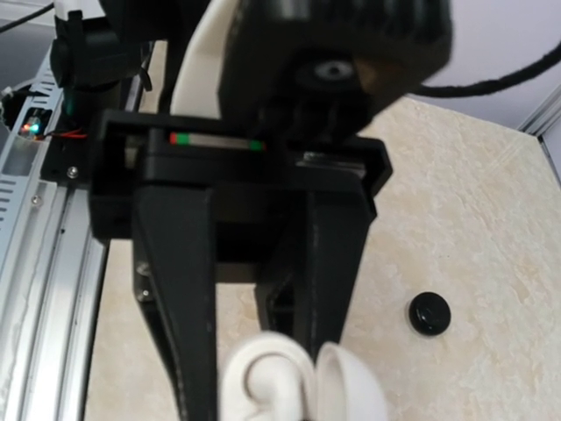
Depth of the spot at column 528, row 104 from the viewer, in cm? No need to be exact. Around 79 cm.
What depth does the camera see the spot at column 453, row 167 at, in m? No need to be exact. Around 0.64 m.
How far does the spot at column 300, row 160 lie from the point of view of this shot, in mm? Around 139 mm.
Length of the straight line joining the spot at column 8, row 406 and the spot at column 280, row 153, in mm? Around 325 mm.
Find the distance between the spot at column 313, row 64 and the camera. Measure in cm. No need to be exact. Around 8 cm.
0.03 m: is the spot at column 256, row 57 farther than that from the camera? Yes.
